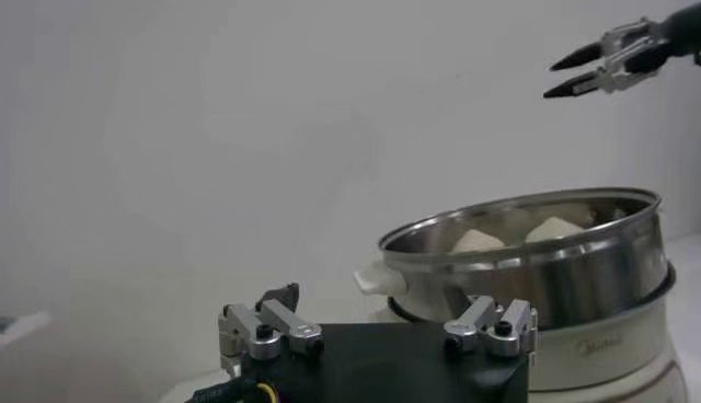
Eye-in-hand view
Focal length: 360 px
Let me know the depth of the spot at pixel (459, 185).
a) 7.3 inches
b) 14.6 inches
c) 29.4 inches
c) 29.4 inches
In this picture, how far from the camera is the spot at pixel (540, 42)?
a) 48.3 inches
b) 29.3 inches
b) 29.3 inches
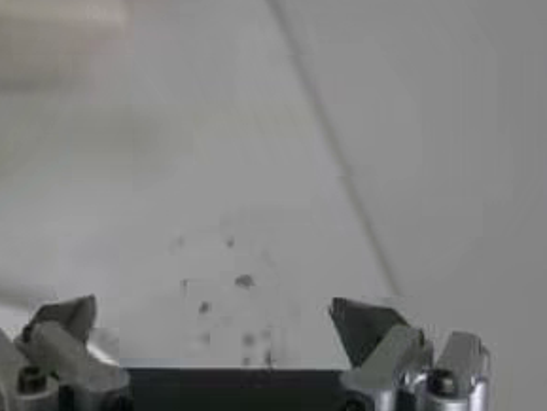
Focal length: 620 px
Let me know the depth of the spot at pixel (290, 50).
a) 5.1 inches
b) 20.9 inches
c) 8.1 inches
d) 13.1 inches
b) 20.9 inches
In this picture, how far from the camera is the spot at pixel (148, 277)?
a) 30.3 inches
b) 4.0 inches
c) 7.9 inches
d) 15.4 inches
d) 15.4 inches
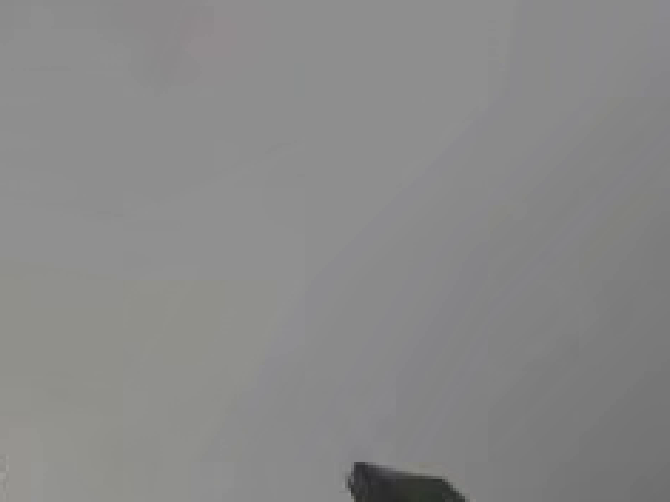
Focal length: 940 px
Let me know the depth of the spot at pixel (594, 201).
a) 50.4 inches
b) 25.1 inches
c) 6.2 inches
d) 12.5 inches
b) 25.1 inches
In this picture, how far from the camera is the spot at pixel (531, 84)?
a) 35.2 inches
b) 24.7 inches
b) 24.7 inches
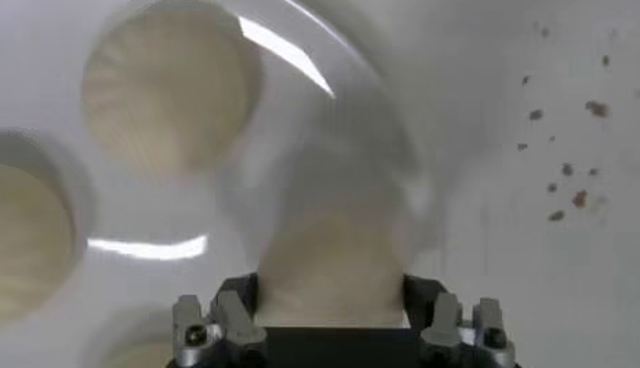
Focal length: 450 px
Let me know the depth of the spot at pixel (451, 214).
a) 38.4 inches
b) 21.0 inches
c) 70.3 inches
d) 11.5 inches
d) 11.5 inches
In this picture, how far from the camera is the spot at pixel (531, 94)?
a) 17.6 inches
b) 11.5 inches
b) 11.5 inches
